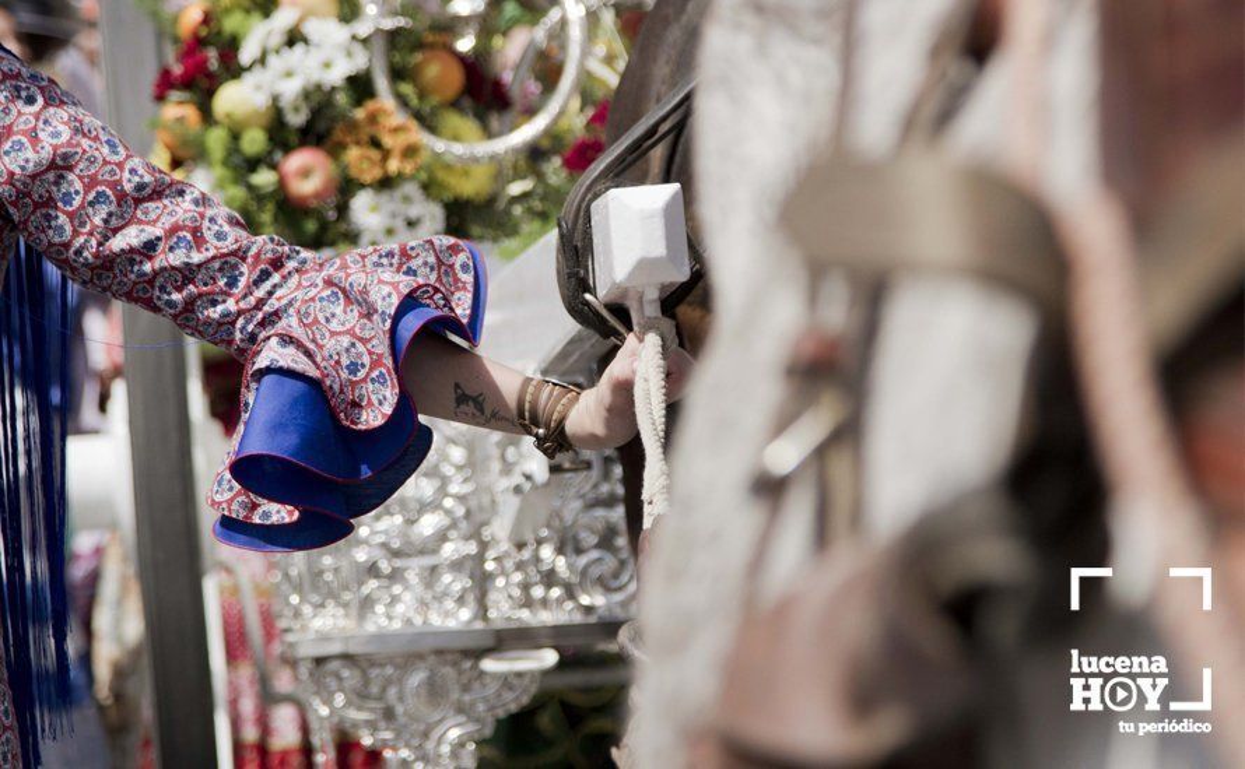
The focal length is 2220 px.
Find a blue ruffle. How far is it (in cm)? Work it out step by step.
Position in the image: (333, 449)
Endpoints: (235, 544), (484, 273)
Size in pixels = sqrt((484 - 235)**2 + (544 - 273)**2) = 368 px
Real size ~ 27.0 cm
Depth = focal length * real size / size in pixels = 2220 * 27.0 / 368 = 162.9 cm
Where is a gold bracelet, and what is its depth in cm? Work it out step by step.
Position in the image: (546, 414)
Endpoints: (540, 379), (553, 457)
Size in pixels = sqrt((553 - 540)**2 + (457 - 379)**2) = 79 px
Real size ~ 6.0 cm
Depth = focal length * real size / size in pixels = 2220 * 6.0 / 79 = 168.6 cm
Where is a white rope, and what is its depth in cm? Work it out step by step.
Position in the image: (652, 415)
Endpoints: (652, 320), (652, 522)
Size in pixels = 522 - 320 = 202 px
Real size ~ 13.0 cm
Depth = focal length * real size / size in pixels = 2220 * 13.0 / 202 = 142.9 cm
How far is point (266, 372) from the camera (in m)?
1.580
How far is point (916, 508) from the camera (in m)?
0.928
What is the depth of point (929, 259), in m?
0.928
